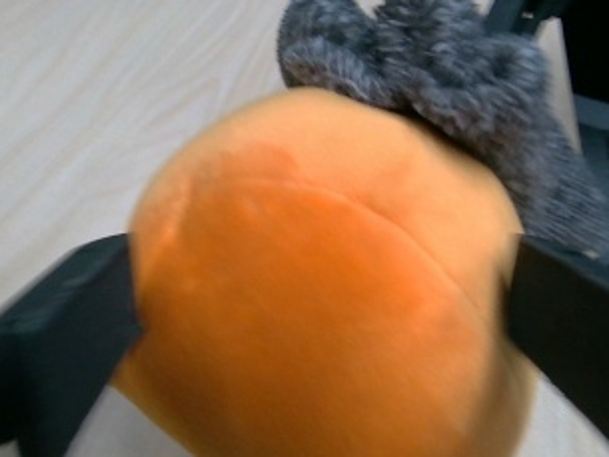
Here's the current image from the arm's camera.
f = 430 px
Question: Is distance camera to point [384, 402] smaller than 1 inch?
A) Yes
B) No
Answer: B

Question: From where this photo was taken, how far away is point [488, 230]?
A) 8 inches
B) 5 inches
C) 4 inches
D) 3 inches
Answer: C

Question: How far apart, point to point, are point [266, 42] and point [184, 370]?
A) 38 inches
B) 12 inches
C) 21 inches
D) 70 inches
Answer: B

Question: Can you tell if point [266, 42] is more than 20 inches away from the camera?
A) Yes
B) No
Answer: B

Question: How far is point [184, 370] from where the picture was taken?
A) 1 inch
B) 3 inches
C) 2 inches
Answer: B

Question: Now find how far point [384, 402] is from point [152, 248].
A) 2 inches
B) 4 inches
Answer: A

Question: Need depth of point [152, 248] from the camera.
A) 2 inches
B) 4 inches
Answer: B

